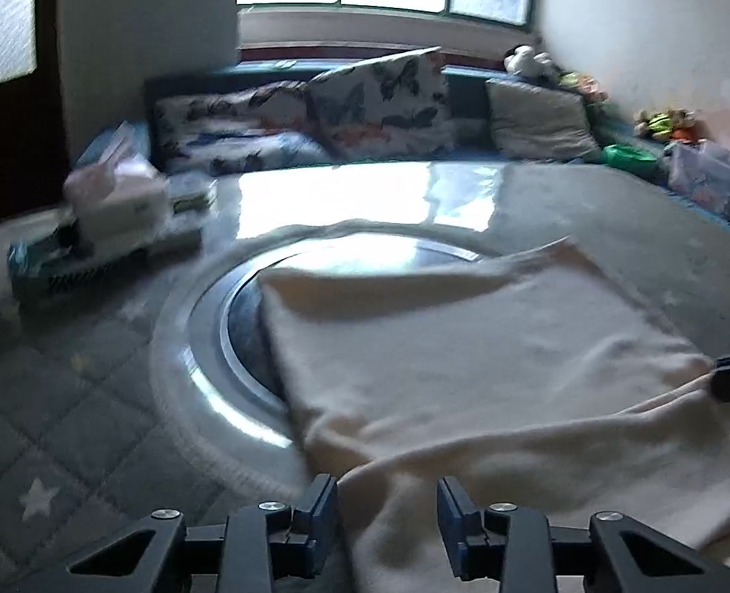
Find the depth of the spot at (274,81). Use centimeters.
186.7 cm

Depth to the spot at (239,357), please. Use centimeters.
28.2 cm

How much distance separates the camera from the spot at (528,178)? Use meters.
0.647 m

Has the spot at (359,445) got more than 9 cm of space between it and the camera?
Yep

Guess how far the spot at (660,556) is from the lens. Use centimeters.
6.9 cm

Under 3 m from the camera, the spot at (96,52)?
Yep

